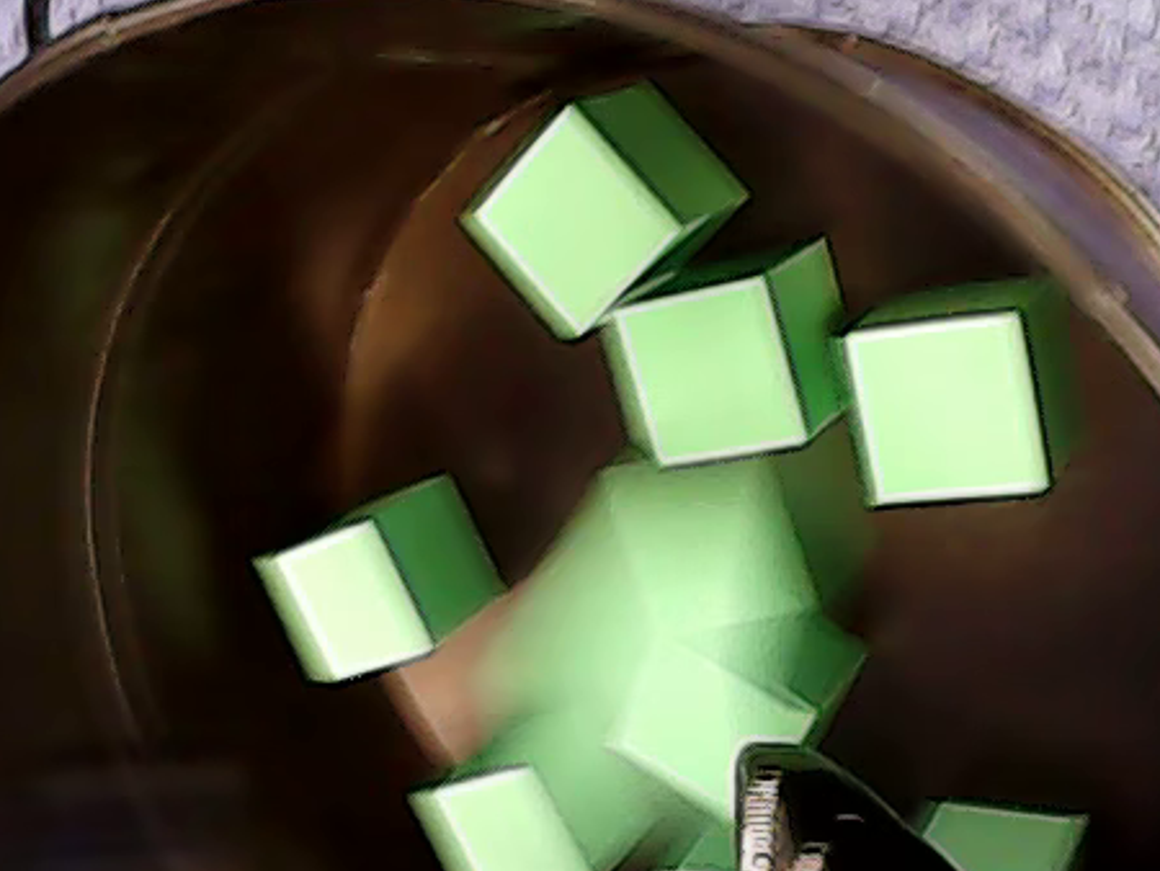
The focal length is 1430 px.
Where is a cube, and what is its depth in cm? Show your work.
Pixel: (614, 191)
Edge pixels: (539, 135), (655, 267)
Apparent size = √((655 - 539)² + (267 - 135)²) = 176 px
True size ≈ 2.2 cm
Depth = focal length × true size / apparent size = 1430 × 2.2 / 176 = 17.9 cm
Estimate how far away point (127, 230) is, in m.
0.183
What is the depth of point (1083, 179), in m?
0.163
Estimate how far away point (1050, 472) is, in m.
0.166
